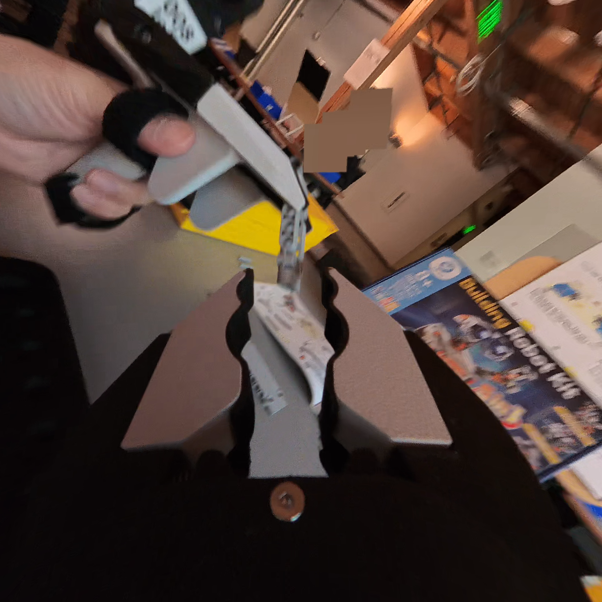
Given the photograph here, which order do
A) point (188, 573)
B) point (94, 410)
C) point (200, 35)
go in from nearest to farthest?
point (188, 573), point (94, 410), point (200, 35)

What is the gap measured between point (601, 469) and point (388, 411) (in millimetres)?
572

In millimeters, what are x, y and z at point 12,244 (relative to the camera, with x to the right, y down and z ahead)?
(-197, -39, 193)

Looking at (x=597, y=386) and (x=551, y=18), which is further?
(x=551, y=18)

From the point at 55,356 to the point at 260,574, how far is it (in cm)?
16.6

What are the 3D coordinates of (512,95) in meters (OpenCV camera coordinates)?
(3.215, -3.152, 4.544)

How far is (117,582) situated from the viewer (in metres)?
0.042

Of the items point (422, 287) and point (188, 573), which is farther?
point (422, 287)

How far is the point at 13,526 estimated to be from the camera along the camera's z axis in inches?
4.21

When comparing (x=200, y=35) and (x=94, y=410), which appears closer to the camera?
(x=94, y=410)

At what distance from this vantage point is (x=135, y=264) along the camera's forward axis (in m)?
0.266

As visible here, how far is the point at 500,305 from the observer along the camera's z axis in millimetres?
454

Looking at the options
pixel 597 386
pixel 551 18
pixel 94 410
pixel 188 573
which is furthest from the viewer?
pixel 551 18

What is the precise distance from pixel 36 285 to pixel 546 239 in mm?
4958

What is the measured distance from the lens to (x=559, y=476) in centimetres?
43.4

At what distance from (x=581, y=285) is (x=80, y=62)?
686mm

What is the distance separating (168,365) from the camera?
81 millimetres

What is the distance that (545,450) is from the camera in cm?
36.6

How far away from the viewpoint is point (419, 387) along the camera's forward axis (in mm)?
77

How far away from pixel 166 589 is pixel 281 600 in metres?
0.016

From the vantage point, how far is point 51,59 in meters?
0.127

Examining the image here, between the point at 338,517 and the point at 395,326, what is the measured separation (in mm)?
61

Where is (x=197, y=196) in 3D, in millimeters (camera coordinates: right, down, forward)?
(-66, -66, 183)
